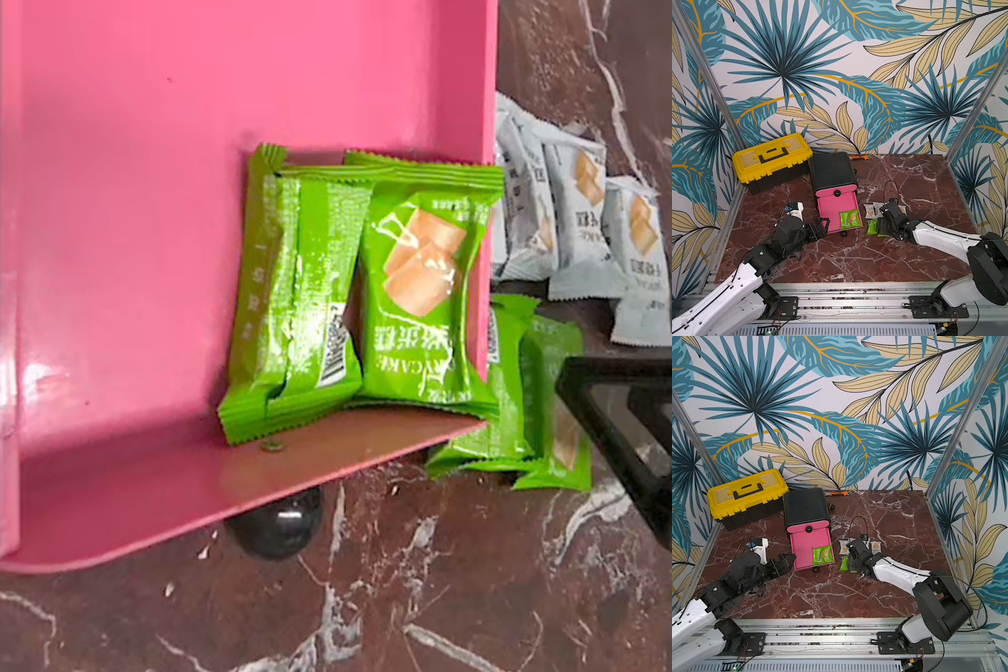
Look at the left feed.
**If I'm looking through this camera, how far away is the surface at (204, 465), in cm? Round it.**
25 cm

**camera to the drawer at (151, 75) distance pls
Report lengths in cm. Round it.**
23 cm

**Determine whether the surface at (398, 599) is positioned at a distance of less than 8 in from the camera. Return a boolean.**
false

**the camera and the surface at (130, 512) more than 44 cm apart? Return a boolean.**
false

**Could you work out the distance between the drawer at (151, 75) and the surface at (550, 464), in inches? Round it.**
10 in

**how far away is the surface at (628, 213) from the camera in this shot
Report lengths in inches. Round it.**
19 in

